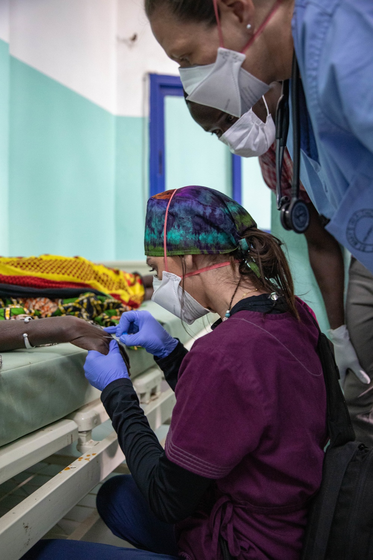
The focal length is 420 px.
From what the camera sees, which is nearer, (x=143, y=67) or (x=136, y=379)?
(x=136, y=379)

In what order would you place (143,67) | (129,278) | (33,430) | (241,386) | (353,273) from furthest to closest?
(143,67), (129,278), (353,273), (33,430), (241,386)

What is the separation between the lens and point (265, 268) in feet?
3.04

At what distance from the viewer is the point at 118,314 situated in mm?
1713

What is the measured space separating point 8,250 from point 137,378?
159cm

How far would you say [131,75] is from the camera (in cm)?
389

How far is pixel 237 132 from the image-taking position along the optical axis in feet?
3.70

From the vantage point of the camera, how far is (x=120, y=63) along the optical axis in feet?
12.8

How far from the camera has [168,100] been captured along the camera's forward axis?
12.9 ft

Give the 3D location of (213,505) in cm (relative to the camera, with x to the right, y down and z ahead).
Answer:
(5, 46, 86)

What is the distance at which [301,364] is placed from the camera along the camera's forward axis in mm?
802

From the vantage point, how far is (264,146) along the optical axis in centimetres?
120

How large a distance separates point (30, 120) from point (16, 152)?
0.85ft

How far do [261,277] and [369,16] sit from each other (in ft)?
1.60

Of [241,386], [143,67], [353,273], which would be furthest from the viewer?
[143,67]

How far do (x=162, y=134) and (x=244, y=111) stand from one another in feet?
10.5

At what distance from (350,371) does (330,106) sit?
110 centimetres

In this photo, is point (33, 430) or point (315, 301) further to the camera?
point (315, 301)

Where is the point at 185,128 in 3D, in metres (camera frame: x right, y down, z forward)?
(-0.01, -1.40, 3.91)

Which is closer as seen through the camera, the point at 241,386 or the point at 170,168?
the point at 241,386

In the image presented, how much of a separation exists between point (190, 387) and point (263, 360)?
136mm

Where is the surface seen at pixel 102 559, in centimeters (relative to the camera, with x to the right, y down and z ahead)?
(-17, 57, 86)

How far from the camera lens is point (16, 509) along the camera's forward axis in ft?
2.77
